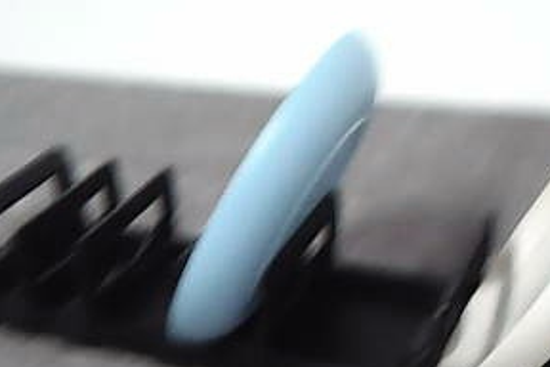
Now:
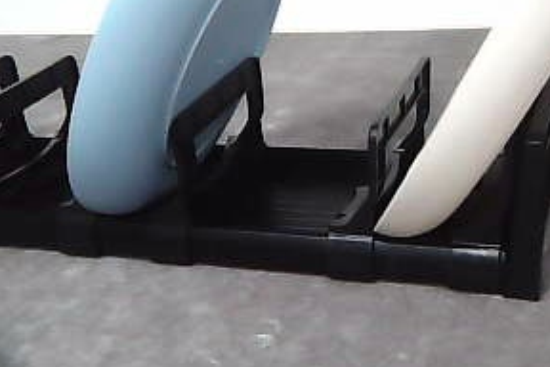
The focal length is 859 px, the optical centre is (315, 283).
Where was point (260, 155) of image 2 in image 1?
[331, 278]
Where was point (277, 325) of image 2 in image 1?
out of view
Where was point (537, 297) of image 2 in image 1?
out of view
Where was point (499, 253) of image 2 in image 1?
out of view
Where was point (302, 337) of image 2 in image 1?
out of view
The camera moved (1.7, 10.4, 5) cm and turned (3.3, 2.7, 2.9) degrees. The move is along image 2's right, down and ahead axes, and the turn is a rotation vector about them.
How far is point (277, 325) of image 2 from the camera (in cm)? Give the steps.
Same point in image 1: out of view, so can't triangulate
Depth by eye ≈ 39.7 cm
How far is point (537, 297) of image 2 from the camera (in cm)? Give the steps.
Same point in image 1: out of view, so can't triangulate
Depth by eye ≈ 39.4 cm
